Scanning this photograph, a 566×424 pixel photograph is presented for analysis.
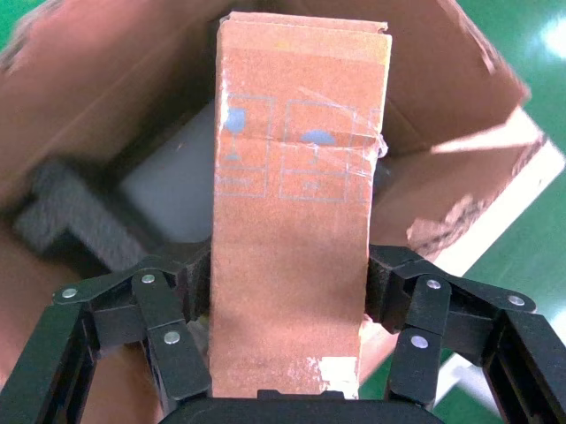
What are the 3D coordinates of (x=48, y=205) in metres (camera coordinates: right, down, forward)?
(-0.242, -0.007, 0.380)

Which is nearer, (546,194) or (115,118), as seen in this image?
(115,118)

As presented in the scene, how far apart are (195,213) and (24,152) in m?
0.208

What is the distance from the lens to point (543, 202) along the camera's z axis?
55.3cm

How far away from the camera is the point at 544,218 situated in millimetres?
554

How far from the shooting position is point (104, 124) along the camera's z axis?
386 mm

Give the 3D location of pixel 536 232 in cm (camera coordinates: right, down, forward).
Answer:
(35.0, 2.9, 55.4)

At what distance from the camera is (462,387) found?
54.2 centimetres

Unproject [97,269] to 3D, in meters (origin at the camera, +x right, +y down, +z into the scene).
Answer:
(-0.208, 0.065, 0.419)

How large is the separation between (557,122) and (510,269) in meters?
0.212

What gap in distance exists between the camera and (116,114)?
386mm

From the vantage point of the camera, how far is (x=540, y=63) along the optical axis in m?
0.542

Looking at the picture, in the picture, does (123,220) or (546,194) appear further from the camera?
(546,194)

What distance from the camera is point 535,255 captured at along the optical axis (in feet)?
1.821

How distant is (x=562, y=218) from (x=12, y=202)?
69.1cm

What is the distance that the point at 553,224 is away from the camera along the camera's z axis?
556mm

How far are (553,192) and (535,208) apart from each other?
0.111 feet

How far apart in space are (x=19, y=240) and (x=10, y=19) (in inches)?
10.40

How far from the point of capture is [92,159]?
0.427 metres

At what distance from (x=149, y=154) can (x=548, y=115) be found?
54.1 cm

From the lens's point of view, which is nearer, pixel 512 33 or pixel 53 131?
pixel 53 131
